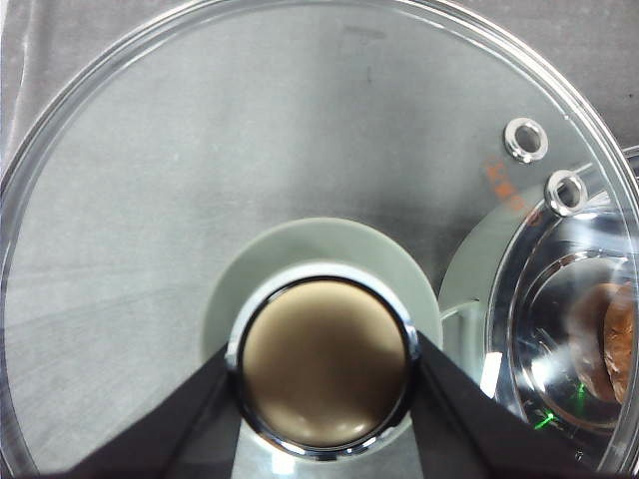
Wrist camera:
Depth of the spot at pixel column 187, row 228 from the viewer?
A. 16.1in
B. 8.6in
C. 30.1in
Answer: A
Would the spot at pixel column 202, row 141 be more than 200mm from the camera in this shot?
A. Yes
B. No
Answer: A
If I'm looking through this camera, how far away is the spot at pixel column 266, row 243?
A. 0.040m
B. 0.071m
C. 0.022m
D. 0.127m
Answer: D
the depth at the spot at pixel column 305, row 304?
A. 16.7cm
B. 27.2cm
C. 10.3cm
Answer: C
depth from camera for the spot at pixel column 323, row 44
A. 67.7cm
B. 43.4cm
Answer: B
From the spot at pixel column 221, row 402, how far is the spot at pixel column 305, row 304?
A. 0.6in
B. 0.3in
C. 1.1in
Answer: C
